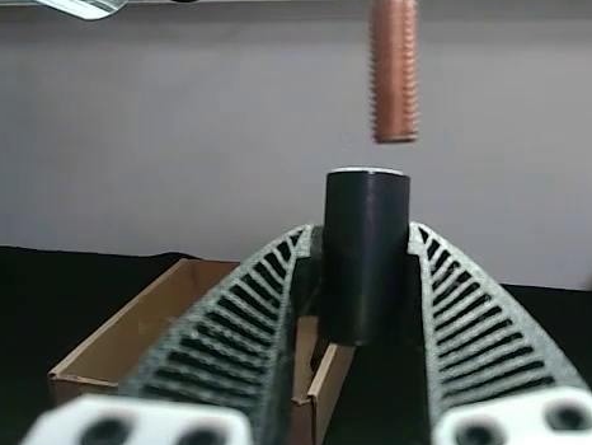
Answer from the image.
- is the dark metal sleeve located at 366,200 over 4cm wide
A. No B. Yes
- A
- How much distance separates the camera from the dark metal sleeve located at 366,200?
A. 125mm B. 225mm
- A
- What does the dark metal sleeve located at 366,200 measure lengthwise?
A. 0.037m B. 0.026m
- A
